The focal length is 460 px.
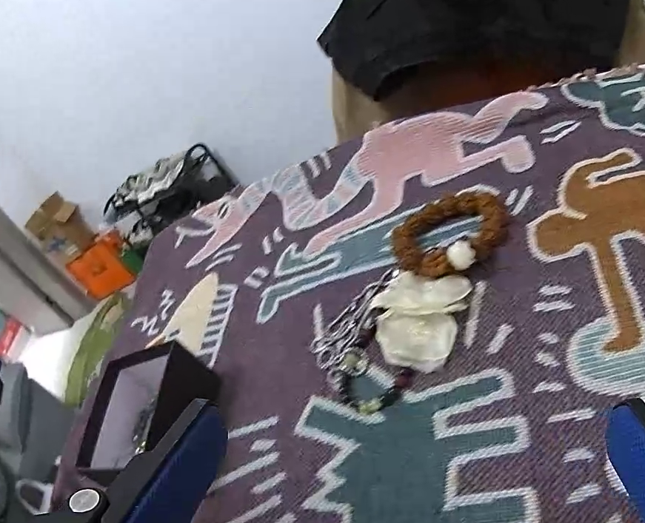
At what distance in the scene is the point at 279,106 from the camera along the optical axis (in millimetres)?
1833

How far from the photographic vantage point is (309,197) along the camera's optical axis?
52.4 centimetres

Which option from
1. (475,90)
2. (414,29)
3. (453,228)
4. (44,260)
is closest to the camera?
(453,228)

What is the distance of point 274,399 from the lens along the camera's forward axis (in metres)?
0.341

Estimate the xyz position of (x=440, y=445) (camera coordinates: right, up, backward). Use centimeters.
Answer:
(6.6, -10.8, -24.4)

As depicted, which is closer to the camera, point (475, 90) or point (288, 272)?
point (288, 272)

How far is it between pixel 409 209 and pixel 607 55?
0.383 meters

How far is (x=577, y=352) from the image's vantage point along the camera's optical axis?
0.767 ft

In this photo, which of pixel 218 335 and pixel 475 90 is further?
pixel 475 90

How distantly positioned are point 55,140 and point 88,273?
849 millimetres

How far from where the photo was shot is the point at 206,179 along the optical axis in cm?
197.7

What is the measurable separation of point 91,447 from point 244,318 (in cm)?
19.3

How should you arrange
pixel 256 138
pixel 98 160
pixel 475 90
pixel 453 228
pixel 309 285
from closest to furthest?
pixel 453 228 < pixel 309 285 < pixel 475 90 < pixel 256 138 < pixel 98 160

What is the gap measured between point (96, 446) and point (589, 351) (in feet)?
1.301

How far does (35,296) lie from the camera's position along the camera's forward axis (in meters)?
2.650

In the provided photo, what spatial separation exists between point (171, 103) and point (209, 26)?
0.406 metres

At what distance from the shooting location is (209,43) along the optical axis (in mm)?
1659

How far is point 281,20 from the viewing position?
61.70 inches

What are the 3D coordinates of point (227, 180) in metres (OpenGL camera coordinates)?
(-0.452, 0.374, -2.095)

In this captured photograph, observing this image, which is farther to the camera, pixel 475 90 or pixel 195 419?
pixel 475 90

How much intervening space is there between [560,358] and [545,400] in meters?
0.029

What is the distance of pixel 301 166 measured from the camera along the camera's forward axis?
21.29 inches

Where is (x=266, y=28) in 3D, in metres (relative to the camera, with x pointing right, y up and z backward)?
(-0.252, 0.892, -1.598)
